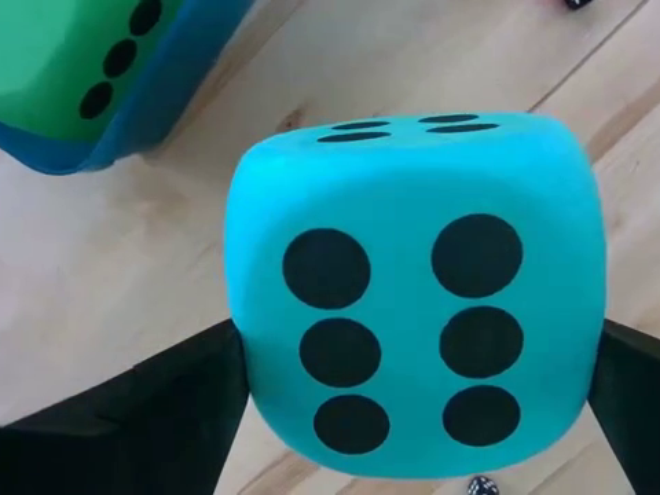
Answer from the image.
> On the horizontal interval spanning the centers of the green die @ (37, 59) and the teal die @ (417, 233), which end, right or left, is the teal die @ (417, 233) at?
right
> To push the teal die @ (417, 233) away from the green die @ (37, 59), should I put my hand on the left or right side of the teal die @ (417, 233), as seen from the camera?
left
